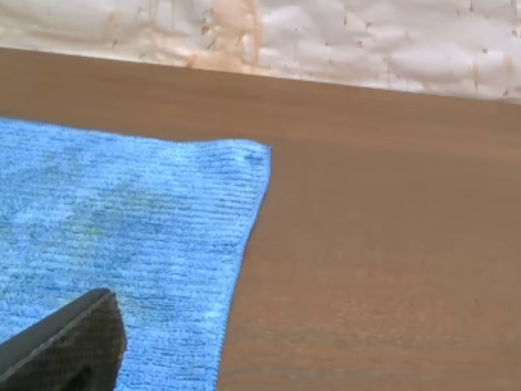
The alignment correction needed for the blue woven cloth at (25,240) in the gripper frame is 21.0 cm left and 13.5 cm down.
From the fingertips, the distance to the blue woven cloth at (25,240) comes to 30.7 cm.
